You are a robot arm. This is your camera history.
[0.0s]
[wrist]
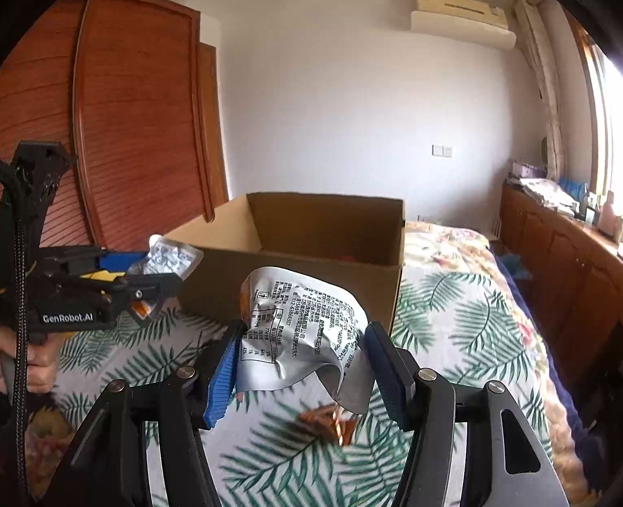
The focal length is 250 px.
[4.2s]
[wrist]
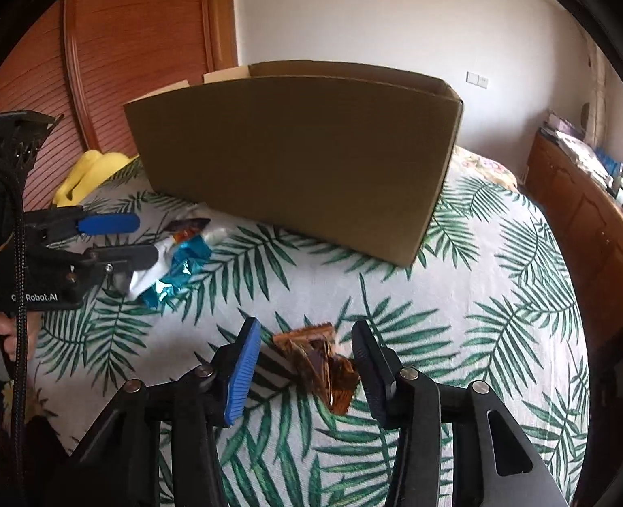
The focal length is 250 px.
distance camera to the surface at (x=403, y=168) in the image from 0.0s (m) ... 1.8
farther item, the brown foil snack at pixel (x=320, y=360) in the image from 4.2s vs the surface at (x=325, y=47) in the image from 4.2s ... surface at (x=325, y=47) in the image from 4.2s
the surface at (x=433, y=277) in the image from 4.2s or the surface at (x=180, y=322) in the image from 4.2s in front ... surface at (x=180, y=322) in the image from 4.2s
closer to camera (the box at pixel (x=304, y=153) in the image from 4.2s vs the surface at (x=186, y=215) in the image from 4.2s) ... box at pixel (x=304, y=153) in the image from 4.2s
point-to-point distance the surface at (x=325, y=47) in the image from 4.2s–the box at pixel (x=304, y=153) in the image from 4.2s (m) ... 1.9
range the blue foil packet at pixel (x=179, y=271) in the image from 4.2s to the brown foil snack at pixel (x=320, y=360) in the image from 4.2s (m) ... 0.1
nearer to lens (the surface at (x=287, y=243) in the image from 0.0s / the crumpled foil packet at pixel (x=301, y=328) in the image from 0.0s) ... crumpled foil packet at pixel (x=301, y=328) in the image from 0.0s
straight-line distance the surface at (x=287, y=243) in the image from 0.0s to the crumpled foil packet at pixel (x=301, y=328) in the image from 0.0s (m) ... 0.4
